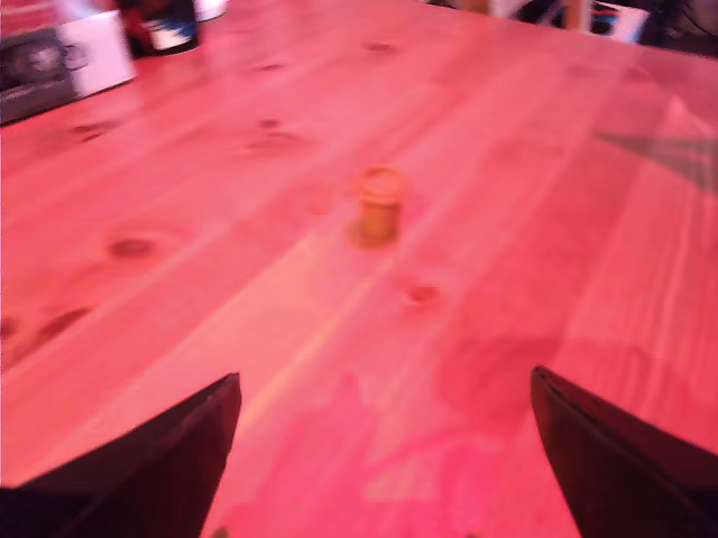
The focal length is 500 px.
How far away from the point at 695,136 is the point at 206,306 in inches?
14.00

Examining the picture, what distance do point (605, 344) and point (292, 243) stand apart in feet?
0.520

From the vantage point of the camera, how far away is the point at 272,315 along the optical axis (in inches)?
9.13

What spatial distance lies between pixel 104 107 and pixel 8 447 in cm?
28.7

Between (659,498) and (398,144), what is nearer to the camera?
(659,498)

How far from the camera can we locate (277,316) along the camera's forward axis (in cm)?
23.1

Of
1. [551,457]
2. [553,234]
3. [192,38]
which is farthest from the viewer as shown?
[192,38]

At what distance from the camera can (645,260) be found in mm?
264

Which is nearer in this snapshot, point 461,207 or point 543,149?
point 461,207

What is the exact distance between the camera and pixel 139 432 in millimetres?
97

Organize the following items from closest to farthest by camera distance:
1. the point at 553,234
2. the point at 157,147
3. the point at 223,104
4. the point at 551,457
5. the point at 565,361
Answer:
the point at 551,457 < the point at 565,361 < the point at 553,234 < the point at 157,147 < the point at 223,104

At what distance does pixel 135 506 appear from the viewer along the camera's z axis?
8.4 centimetres

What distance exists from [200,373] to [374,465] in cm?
8.1

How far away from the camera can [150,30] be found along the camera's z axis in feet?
1.466

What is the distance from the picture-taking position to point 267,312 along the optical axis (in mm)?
233

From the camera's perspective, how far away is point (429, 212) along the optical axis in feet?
0.961

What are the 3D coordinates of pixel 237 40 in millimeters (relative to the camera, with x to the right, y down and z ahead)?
(-123, -229, 500)

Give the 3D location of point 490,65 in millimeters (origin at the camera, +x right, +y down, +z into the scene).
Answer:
(117, -189, 462)

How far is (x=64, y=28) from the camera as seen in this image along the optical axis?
1.186 feet

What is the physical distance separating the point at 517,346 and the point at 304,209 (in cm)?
14.3

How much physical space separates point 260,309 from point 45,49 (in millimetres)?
279

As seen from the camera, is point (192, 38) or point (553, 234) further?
point (192, 38)

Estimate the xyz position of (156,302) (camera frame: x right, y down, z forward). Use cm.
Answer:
(-9.6, 1.3, 23.7)
